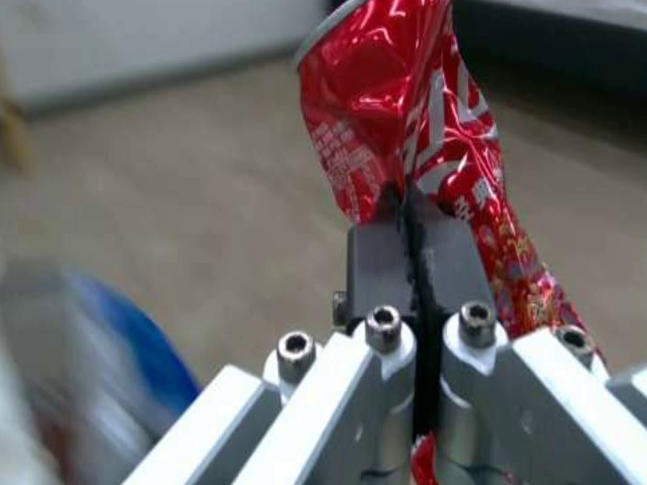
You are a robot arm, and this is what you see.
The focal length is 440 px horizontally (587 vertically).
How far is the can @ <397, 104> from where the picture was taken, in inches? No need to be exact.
About 5 inches
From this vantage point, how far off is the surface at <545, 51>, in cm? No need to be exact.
About 157 centimetres
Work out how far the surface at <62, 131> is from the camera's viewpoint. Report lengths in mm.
About 1715 millimetres
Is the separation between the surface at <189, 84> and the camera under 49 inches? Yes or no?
No
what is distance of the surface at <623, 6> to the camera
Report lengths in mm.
About 1305 millimetres
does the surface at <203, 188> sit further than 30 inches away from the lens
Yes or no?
Yes
